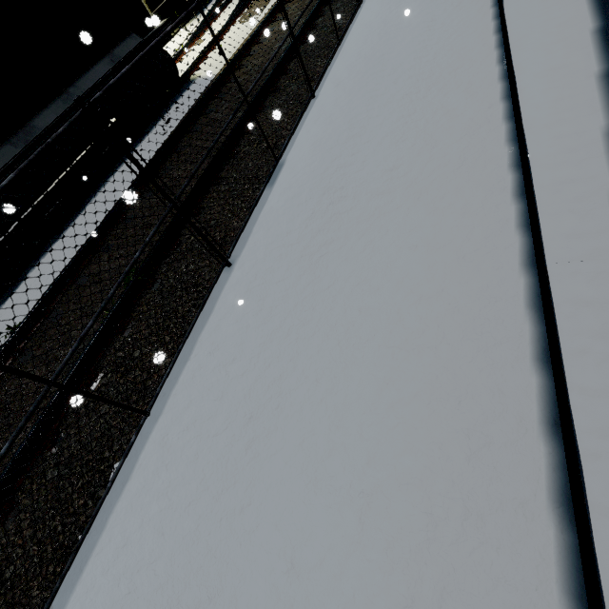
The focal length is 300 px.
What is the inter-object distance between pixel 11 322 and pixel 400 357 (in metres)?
6.88

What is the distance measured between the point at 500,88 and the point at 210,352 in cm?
554

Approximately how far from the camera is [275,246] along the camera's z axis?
4250mm

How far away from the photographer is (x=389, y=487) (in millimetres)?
2404

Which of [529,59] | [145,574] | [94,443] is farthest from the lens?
[529,59]

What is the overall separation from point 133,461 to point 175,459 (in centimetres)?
44

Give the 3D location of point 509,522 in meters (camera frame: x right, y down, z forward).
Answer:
(1.39, 1.47, 2.06)

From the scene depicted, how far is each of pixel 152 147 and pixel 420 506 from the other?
365 inches

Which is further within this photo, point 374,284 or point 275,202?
point 275,202

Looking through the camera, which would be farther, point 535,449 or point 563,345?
point 535,449

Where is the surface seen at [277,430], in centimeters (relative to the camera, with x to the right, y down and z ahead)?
(-27, 126, 304)

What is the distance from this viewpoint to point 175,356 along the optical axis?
3.50 metres

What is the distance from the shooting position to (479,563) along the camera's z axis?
2.01m

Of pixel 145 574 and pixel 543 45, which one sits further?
pixel 543 45

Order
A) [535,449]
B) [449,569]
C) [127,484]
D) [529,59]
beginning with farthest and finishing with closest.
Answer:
[529,59]
[127,484]
[535,449]
[449,569]

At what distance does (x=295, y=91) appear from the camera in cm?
623

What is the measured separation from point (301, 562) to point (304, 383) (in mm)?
1448

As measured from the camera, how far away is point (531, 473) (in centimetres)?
214

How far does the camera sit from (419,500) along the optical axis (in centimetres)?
230

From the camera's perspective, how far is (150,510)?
286 cm

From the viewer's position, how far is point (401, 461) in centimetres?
248

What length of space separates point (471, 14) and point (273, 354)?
25.2 feet

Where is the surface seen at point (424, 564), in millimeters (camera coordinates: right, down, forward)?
(831, 1796, 2102)
